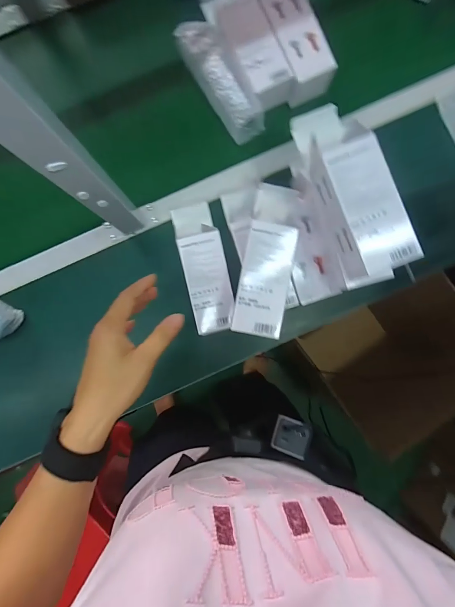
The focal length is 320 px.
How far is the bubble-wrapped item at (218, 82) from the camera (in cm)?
56.3
